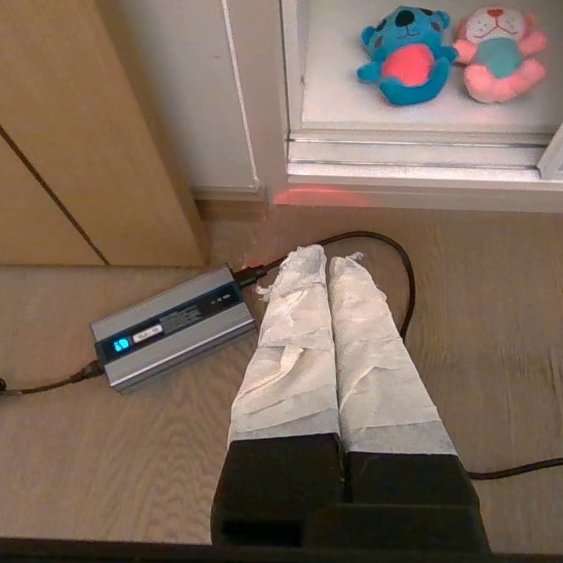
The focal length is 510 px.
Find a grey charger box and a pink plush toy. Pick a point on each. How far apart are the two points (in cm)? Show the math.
Grey charger box: pixel (170, 328), depth ≈ 75.0 cm
Pink plush toy: pixel (499, 54), depth ≈ 78.9 cm
Offset across the image ≈ 65.8 cm
Depth offset = 78.9 − 75.0 = 3.9 cm
Straight-line distance = √(offset across the image² + depth offset²) = √(65.8² + 3.9²) = 65.9 cm
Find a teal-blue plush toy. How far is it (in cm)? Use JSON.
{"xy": [406, 54], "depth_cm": 79.5}
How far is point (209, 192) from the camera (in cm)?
83.6
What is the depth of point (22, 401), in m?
0.778
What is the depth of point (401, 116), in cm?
84.1
